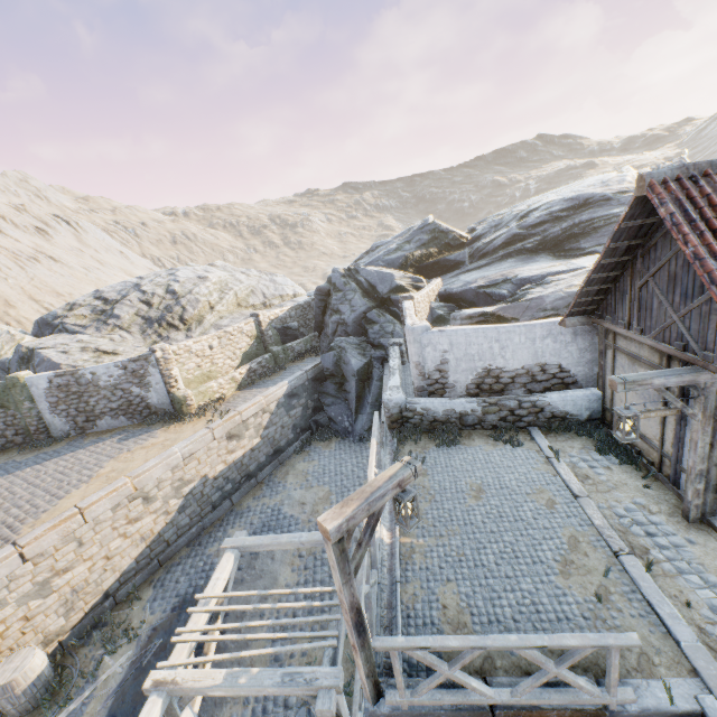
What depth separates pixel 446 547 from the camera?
22.8ft

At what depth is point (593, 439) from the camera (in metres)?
9.25

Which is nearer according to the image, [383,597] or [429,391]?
[383,597]

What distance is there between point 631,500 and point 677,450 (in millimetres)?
1294

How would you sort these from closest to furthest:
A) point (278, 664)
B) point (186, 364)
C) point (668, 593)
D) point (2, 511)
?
point (668, 593), point (278, 664), point (2, 511), point (186, 364)

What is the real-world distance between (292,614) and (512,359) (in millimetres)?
9298

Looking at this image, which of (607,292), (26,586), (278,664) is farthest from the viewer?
(26,586)

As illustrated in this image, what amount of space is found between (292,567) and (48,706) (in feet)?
20.4

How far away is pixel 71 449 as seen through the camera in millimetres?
14734

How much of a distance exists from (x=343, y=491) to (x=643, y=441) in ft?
32.8

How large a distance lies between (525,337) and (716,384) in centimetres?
450

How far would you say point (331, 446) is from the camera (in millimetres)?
17703

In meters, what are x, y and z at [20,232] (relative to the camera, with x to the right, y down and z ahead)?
(-52.23, -19.49, 55.44)

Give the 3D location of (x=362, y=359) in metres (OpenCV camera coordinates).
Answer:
(0.20, 0.03, 18.23)

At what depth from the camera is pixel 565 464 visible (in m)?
8.49

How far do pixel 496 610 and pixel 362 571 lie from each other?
7.47ft

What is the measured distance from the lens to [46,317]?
22.8 m

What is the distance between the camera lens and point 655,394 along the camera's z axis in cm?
737

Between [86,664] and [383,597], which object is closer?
[383,597]

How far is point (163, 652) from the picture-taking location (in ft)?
30.8

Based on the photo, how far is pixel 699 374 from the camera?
5.61m

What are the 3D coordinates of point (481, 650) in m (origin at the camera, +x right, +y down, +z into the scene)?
(1.45, 3.45, 4.24)

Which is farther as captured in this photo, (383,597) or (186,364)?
(186,364)
